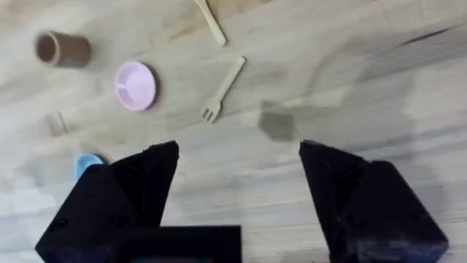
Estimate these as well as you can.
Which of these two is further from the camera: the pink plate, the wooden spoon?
the pink plate
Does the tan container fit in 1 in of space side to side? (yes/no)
no
